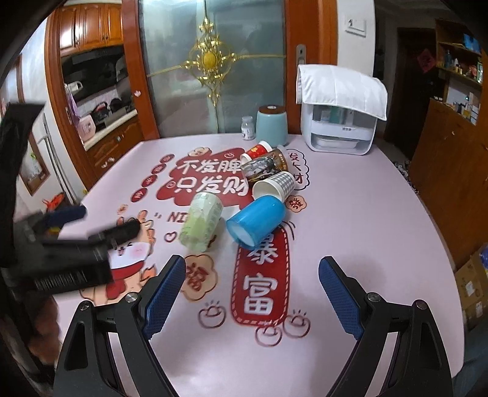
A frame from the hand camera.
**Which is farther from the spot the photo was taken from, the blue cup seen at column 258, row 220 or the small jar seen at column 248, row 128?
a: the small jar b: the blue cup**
a

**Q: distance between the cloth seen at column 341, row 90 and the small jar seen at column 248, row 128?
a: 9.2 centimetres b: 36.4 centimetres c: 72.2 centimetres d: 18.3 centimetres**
b

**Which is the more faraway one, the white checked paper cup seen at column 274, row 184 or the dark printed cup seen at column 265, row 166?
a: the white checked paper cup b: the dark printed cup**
b

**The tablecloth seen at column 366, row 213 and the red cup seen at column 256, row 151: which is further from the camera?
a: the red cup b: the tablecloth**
a

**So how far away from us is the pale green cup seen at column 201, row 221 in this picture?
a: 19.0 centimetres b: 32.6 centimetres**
b

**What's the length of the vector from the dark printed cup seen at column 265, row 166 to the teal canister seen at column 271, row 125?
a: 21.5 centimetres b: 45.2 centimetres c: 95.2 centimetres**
a

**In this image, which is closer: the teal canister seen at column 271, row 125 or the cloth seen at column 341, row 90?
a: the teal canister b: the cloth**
b

